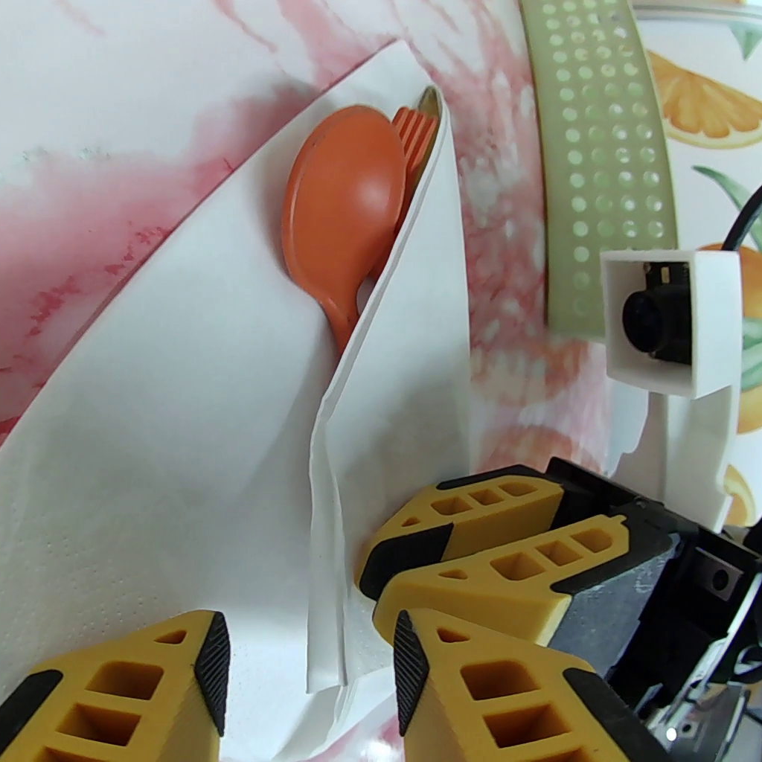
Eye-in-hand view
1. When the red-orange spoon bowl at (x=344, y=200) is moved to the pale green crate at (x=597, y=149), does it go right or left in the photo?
Right
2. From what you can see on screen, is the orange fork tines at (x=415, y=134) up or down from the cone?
Up
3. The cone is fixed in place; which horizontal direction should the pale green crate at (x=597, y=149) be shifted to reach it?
Left
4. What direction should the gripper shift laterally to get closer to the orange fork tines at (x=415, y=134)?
Right
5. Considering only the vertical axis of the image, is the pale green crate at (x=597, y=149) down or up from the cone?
Up
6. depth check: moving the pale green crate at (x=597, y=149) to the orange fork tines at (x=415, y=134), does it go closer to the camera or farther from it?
Closer
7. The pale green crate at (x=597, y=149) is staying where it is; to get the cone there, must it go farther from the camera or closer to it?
Farther
